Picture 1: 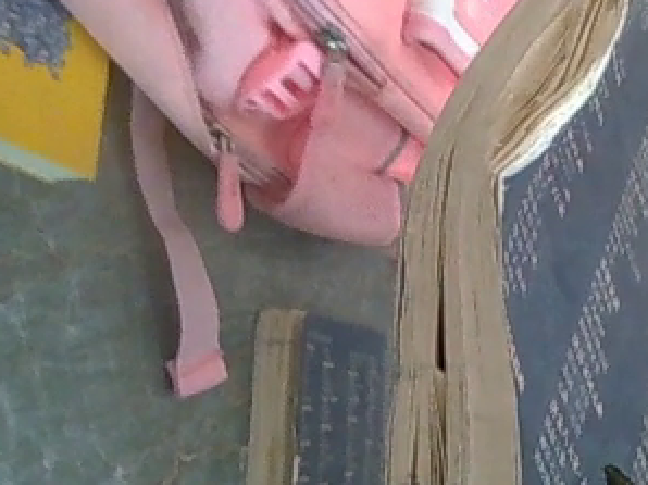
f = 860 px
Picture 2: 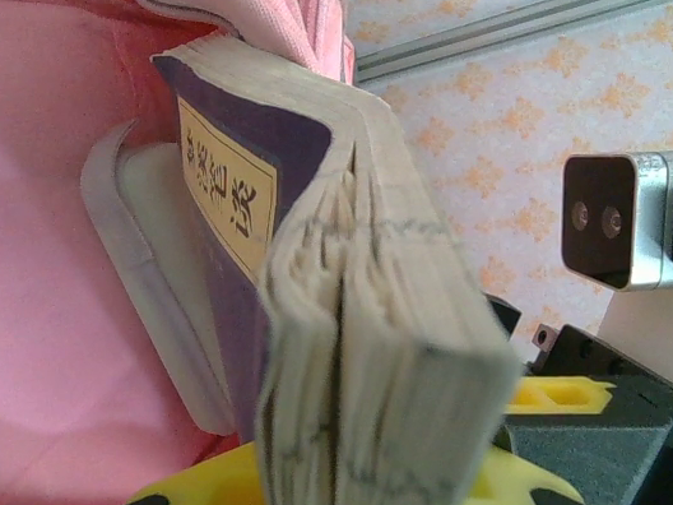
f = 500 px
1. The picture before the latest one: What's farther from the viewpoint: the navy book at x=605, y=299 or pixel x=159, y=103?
Pixel x=159, y=103.
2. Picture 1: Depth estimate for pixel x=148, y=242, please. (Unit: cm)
35.7cm.
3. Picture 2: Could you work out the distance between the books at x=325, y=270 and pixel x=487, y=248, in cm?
64.9cm.
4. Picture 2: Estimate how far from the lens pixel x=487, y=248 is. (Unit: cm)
67.4cm.
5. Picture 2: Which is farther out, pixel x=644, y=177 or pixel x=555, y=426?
Pixel x=644, y=177.
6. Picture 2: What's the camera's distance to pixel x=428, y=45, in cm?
72.3cm.
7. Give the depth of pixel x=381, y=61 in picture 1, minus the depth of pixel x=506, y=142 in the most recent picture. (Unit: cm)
-30.5cm.
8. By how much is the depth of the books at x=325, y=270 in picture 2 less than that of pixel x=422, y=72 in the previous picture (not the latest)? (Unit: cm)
34.6cm.
